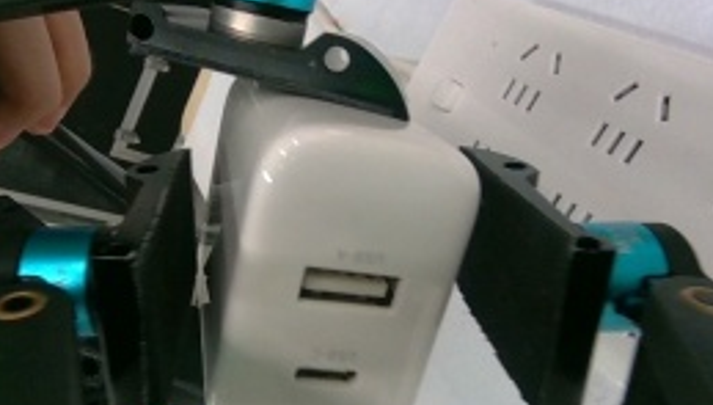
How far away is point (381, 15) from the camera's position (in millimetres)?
351

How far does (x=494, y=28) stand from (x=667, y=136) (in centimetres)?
8.3

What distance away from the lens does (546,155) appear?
0.683 feet

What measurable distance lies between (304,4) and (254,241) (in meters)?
0.031

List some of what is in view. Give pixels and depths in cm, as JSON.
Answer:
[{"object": "charger", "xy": [331, 213], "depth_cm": 5.9}]

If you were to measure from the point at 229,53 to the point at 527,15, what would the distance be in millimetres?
183

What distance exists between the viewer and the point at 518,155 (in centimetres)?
21.7

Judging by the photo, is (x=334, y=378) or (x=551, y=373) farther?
(x=551, y=373)

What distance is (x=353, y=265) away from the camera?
61 millimetres

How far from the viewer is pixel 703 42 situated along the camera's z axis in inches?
8.20

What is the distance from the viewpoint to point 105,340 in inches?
3.24

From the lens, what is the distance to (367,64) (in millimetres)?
69

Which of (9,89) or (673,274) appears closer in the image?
(673,274)

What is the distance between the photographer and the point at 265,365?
0.065m

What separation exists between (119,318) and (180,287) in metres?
0.010

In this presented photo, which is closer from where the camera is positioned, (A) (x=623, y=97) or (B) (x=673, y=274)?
(B) (x=673, y=274)

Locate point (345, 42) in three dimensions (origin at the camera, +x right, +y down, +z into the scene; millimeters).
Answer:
(-1, -18, 69)

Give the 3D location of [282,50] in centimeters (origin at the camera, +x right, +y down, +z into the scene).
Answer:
(-0.9, -1.8, 6.9)
